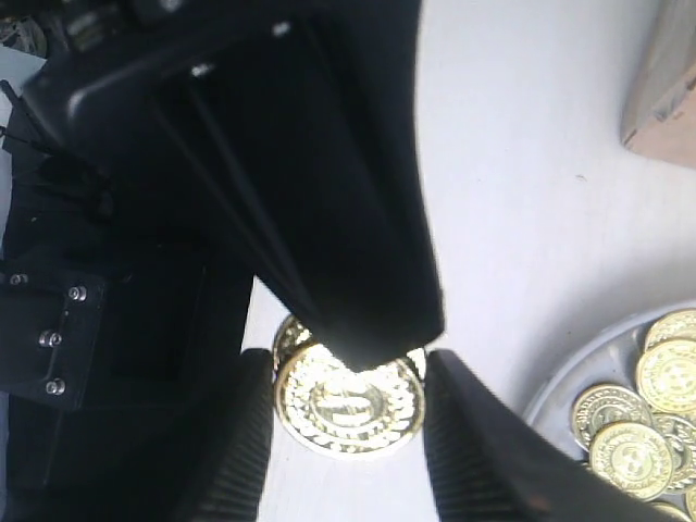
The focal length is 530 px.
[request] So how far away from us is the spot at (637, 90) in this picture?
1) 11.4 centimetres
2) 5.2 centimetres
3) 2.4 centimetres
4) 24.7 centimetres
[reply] 4) 24.7 centimetres
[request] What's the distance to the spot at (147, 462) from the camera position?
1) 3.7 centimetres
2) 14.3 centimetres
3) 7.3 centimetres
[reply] 3) 7.3 centimetres
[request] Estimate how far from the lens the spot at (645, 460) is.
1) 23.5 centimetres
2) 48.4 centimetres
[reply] 1) 23.5 centimetres
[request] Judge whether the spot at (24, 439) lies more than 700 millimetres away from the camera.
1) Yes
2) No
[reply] 2) No
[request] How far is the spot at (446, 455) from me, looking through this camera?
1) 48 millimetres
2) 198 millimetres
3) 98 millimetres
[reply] 3) 98 millimetres
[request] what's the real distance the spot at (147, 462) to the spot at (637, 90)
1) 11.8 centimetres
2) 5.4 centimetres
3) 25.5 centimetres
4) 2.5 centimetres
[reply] 3) 25.5 centimetres
